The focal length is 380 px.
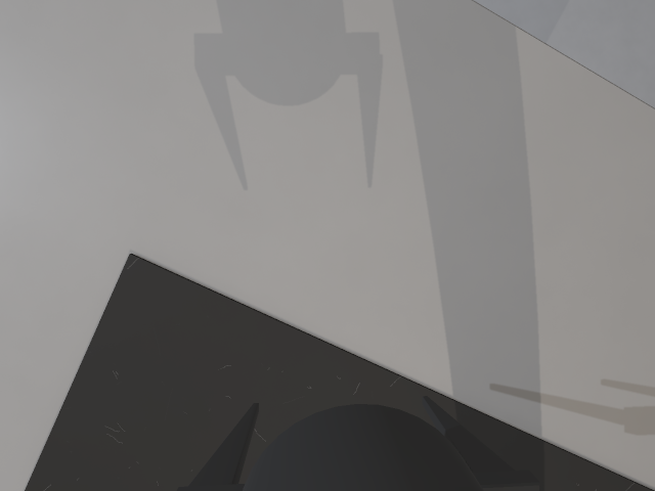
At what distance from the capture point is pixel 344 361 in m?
0.254

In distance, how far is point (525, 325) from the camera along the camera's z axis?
260 mm

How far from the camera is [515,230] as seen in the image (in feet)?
0.830

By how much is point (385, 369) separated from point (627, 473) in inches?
7.73

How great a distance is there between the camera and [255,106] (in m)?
0.239

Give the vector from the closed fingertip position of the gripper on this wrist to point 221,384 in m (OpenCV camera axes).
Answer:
(-0.077, 0.025, 0.090)

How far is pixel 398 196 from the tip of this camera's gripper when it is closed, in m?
0.138

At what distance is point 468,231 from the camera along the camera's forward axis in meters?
0.252

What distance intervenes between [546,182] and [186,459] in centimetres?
30.5

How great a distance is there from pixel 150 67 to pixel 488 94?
0.215 meters

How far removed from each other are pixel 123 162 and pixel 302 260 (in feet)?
0.424

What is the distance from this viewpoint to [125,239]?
0.244 metres

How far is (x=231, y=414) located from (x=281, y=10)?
0.263 meters

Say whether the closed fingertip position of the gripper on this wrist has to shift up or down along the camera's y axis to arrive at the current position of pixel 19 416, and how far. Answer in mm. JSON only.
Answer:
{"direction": "down", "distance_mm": 47}

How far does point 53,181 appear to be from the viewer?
0.238 meters

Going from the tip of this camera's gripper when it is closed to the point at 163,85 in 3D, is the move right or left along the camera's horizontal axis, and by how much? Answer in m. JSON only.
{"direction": "left", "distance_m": 0.108}

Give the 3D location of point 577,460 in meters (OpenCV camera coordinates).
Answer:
(0.178, 0.153, 0.268)

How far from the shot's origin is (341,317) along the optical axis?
0.254m

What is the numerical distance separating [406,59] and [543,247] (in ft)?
0.504

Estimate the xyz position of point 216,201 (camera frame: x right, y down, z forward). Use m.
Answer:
(-0.072, -0.029, 0.244)

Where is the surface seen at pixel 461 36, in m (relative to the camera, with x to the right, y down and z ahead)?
(0.085, -0.133, 0.240)

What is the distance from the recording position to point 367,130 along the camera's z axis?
0.243 metres
